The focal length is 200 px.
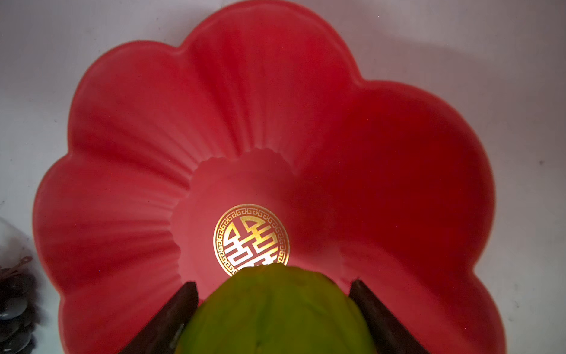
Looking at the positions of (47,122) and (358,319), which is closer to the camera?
(358,319)

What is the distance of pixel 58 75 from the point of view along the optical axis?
0.532 feet

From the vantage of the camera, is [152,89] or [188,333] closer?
[188,333]

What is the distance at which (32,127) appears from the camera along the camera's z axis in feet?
0.56

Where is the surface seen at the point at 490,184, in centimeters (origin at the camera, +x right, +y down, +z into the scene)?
(8.0, 0.3, 8.3)

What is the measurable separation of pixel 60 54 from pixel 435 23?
0.28 m

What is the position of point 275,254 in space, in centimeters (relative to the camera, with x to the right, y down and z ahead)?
(-0.6, 5.4, 15.1)

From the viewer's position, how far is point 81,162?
0.12 metres

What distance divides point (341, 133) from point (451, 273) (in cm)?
7.8

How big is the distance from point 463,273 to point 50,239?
23.0 cm

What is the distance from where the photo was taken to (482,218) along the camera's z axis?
8.6cm

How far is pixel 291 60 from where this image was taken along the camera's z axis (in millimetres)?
97

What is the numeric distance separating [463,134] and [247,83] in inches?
3.90

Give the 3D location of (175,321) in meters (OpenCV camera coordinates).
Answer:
(-0.037, 0.047, 0.068)

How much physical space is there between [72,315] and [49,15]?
22.0 centimetres

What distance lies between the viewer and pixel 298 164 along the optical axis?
0.14 metres

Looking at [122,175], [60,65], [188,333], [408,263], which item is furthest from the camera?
[60,65]

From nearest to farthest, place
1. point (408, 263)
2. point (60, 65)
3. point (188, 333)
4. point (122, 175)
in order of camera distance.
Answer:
point (188, 333)
point (408, 263)
point (122, 175)
point (60, 65)

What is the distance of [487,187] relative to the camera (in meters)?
0.08

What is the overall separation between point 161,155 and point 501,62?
0.700 ft

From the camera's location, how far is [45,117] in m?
0.17

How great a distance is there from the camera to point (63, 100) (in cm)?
16.5

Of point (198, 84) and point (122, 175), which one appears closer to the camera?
point (198, 84)
